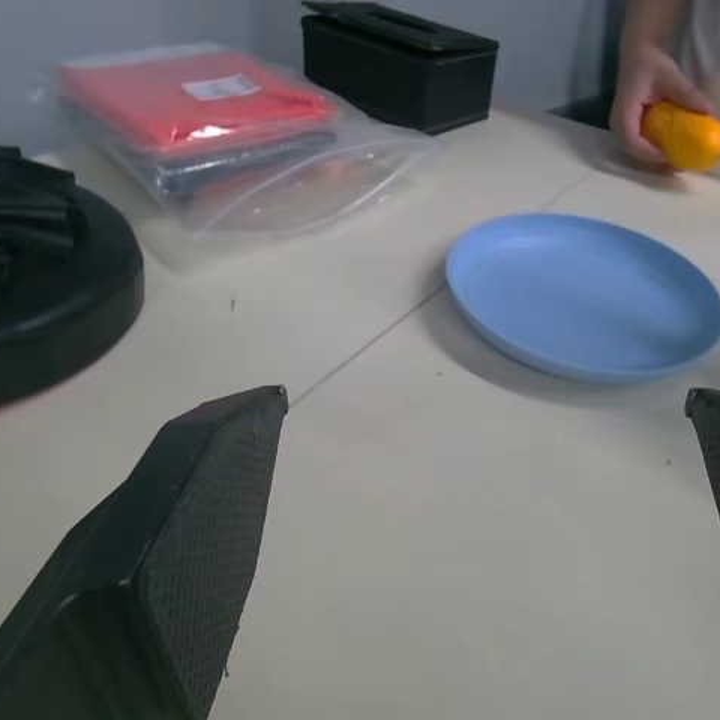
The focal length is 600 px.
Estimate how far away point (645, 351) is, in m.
0.375
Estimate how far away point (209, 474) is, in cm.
7.1
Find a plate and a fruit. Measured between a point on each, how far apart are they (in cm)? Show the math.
Plate: at (588, 300), depth ≈ 41.3 cm
Fruit: at (692, 138), depth ≈ 56.5 cm
Offset across the image ≈ 22.3 cm
Depth offset = 56.5 − 41.3 = 15.2 cm
Straight-line distance = √(offset across the image² + depth offset²) = √(22.3² + 15.2²) = 27.0 cm
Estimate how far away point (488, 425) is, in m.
0.321
